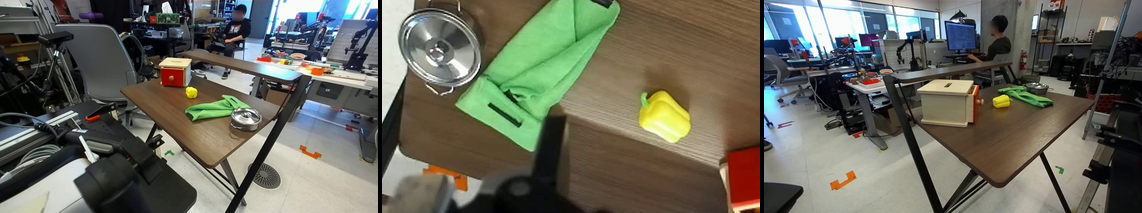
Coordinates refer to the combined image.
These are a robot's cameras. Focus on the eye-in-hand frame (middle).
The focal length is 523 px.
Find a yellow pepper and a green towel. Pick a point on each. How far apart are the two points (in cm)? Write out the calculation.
Yellow pepper: pixel (664, 115), depth ≈ 62.1 cm
Green towel: pixel (544, 53), depth ≈ 62.1 cm
Offset in the image plane ≈ 16.0 cm
Depth offset = 62.1 - 62.1 = 0.0 cm
Distance = √(offset in the image plane² + depth offset²) = √(16.0² + 0.0²) = 16.0 cm
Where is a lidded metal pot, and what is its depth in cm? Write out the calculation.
Pixel: (439, 46)
Opposite edges: (414, 12), (475, 76)
Size in the image = √((475 - 414)² + (76 - 12)²) = 88 px
Actual size ≈ 9.9 cm
Depth = focal length × actual size / size in the image = 523 × 9.9 / 88 = 58.8 cm
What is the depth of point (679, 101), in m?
0.641
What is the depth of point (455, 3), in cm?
61.1
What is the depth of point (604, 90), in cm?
64.9
